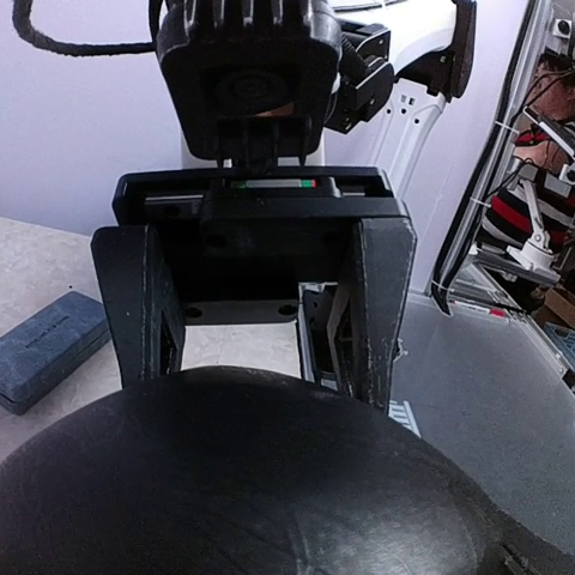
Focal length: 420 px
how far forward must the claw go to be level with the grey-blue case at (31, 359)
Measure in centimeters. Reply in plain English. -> Something like 21.5 cm.
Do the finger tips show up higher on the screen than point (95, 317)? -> No.
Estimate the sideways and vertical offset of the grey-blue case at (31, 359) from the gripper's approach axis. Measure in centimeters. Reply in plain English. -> It's 20.5 cm to the left and 11.9 cm down in the gripper's frame.
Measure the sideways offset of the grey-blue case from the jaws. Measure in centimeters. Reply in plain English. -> Just about 20.5 cm to the left.
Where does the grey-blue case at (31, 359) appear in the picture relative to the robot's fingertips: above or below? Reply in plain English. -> In the picture, the grey-blue case at (31, 359) is above the robot's fingertips.
